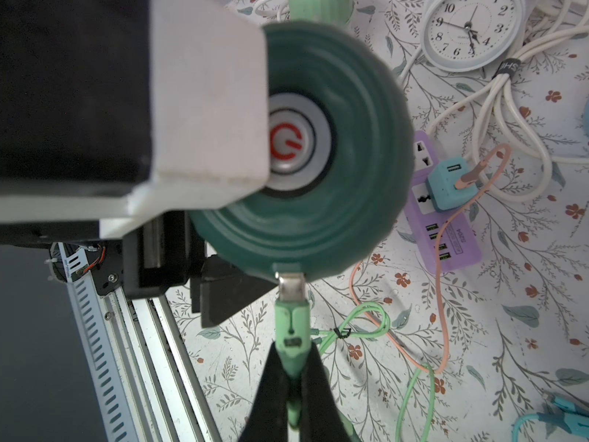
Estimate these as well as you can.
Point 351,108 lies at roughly 6.2cm from the camera.
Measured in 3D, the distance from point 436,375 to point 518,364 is 8.1cm.
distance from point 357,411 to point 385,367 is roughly 5.4cm
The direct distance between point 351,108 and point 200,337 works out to 34.7cm.
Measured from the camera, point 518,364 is 25.6cm away.
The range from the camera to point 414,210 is 28.4cm.
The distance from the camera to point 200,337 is 33.0cm.
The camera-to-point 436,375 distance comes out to 26.8cm.
